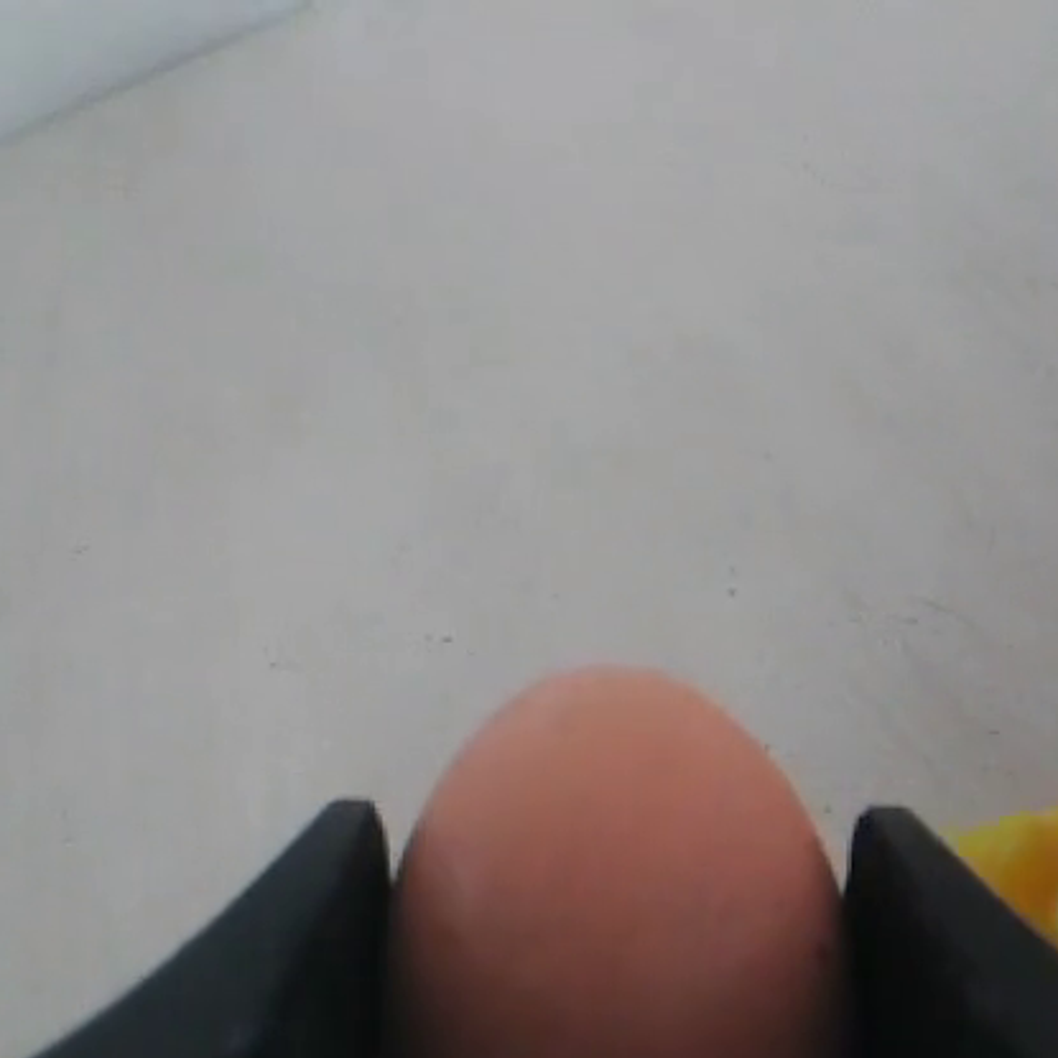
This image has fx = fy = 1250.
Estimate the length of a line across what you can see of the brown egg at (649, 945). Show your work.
Physical size ≈ 3.7 cm
Edge pixels: (391, 945), (842, 945)
Size in the image = 842 - 391 = 451 px
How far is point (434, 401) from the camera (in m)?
0.31
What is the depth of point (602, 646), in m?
0.24
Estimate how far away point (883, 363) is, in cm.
27.4
